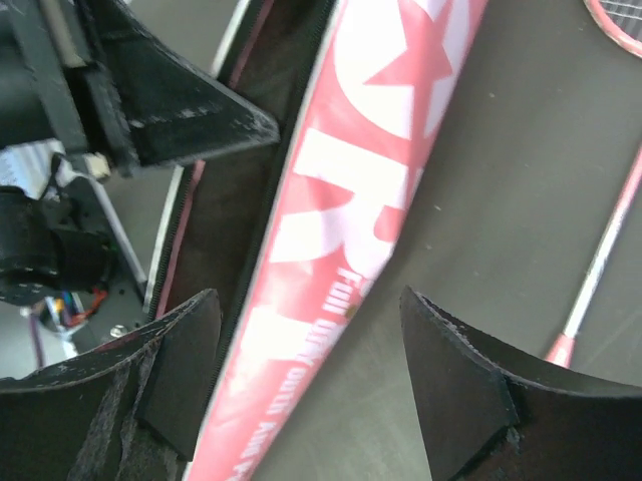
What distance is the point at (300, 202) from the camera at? 23.2 cm
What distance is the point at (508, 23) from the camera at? 33.4 cm
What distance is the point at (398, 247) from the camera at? 34.7 cm
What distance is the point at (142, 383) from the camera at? 8.1 cm
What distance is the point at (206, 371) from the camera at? 12.8 cm
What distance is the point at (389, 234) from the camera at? 25.3 cm
